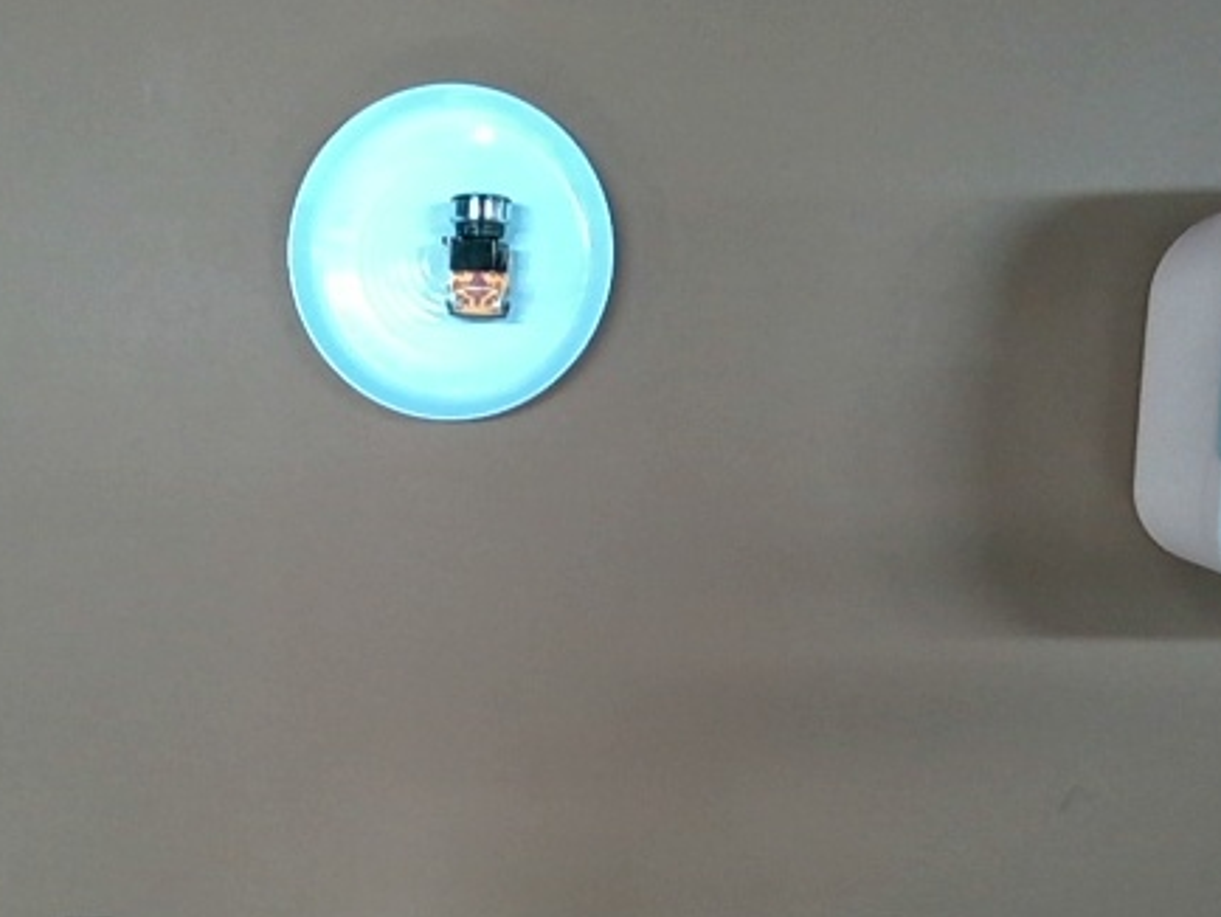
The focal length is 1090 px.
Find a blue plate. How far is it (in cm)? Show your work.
Pixel: (369, 212)
Edges: (450, 85), (450, 417)
Size in pixels = 417 - 85 = 332 px
Physical size: about 18.4 cm
Distance from the camera = focal length * physical size / size in pixels = 1090 * 18.4 / 332 = 60.4 cm
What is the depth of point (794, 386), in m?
0.64
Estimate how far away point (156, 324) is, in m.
0.65
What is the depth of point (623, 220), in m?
0.63
